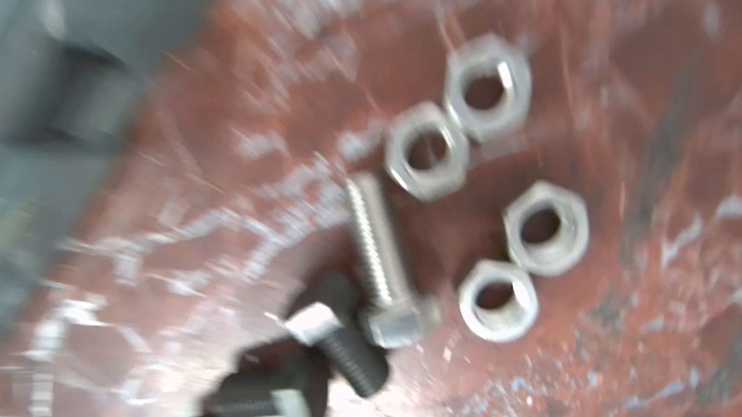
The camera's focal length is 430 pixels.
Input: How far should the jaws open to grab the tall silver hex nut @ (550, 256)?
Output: around 24 millimetres
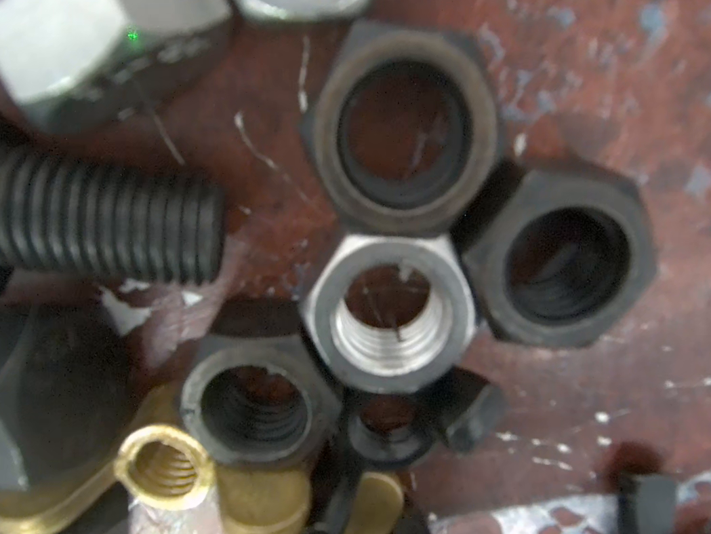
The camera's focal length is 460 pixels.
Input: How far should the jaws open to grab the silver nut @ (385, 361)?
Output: around 25 millimetres
